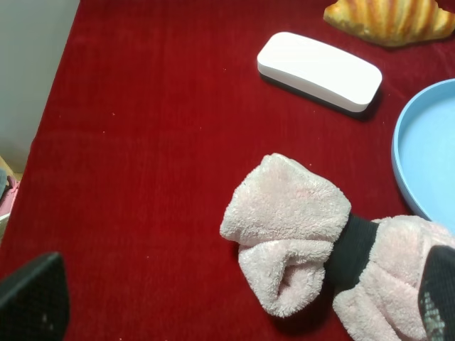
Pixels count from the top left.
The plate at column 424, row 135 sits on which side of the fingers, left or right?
Looks like right.

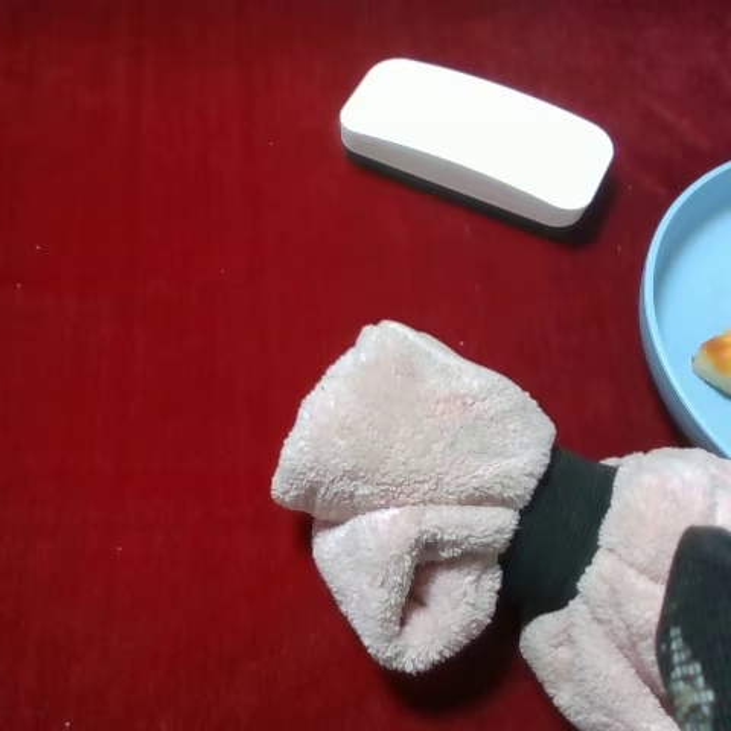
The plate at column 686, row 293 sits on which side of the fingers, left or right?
Looks like right.

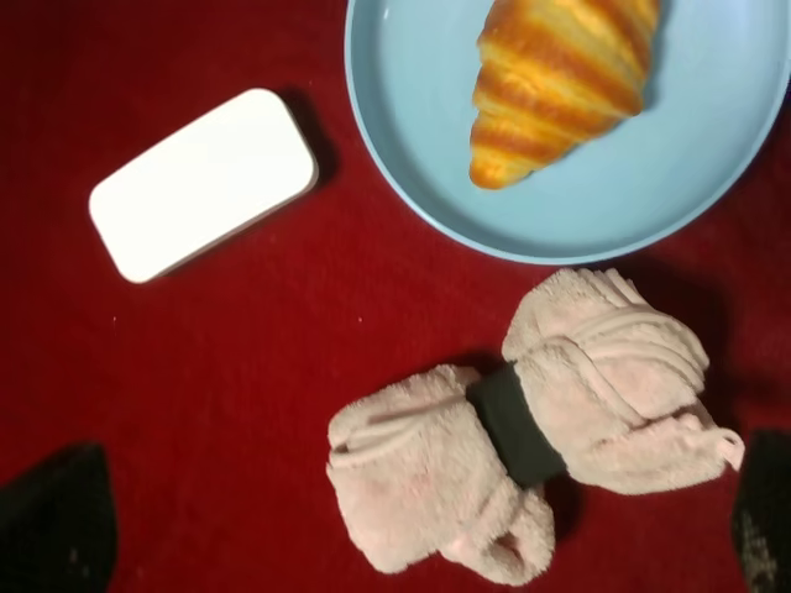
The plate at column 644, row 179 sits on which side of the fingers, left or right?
Looks like right.

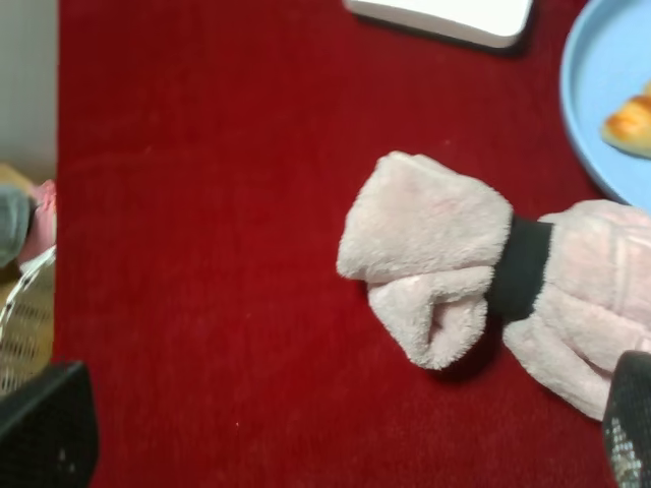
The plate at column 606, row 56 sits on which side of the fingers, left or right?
Looks like right.

